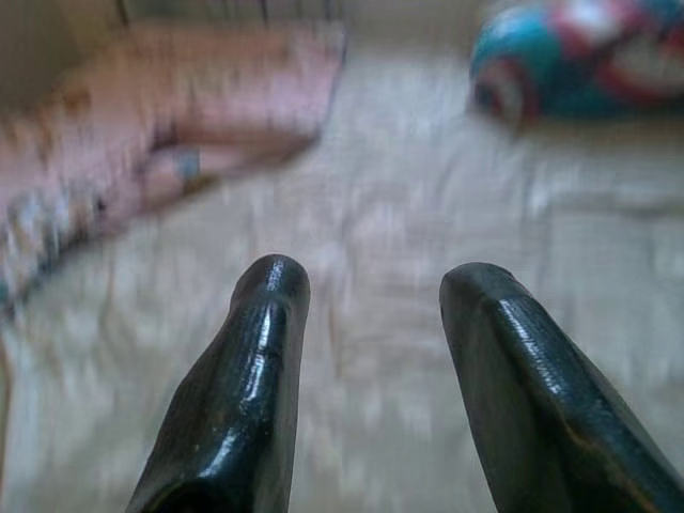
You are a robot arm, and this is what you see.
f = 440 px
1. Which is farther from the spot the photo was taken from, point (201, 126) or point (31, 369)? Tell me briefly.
Point (201, 126) is deeper.
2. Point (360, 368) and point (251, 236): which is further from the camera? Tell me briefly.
point (251, 236)
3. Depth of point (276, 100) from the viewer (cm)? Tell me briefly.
About 92.5 cm.
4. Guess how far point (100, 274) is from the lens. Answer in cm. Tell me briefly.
Maybe 57.3 cm.
